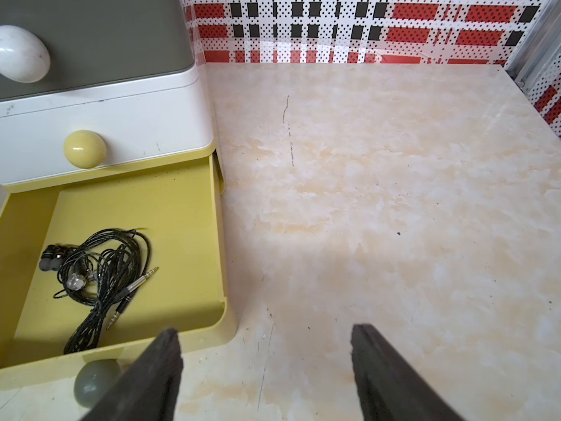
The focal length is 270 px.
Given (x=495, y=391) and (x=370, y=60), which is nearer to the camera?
(x=495, y=391)

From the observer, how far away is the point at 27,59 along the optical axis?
0.471ft

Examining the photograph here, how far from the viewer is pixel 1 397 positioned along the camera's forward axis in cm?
20.8

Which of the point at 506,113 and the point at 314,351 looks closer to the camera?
the point at 314,351

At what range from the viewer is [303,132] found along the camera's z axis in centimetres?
37.6

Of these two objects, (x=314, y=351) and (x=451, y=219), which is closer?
(x=314, y=351)

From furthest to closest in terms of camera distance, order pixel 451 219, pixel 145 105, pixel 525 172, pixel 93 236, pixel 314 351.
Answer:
pixel 525 172 → pixel 451 219 → pixel 93 236 → pixel 314 351 → pixel 145 105

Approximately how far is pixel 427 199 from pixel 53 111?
1.197 ft

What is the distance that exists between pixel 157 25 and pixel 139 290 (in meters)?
0.21

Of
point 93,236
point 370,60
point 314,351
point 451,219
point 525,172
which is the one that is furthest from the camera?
point 370,60

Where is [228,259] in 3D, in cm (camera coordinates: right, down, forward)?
(-5.4, 4.5, 27.1)

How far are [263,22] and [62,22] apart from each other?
39.6 cm

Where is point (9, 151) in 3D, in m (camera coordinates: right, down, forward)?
(-0.224, -0.045, 0.204)

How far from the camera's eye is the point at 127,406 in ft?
0.22

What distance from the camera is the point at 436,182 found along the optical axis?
328 mm

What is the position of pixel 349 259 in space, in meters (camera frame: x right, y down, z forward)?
(0.068, 0.045, 0.273)

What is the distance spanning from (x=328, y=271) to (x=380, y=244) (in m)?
0.06

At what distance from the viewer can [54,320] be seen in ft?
0.77

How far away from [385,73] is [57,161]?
1.564 ft

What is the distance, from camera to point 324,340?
23.3 cm

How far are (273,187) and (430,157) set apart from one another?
0.672ft

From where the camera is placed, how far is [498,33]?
45.5 cm

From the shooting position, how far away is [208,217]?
0.29 m
